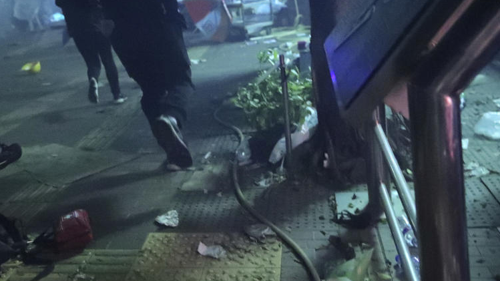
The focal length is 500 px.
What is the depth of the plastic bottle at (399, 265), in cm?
278.7
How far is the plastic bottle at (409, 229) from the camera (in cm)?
299.2
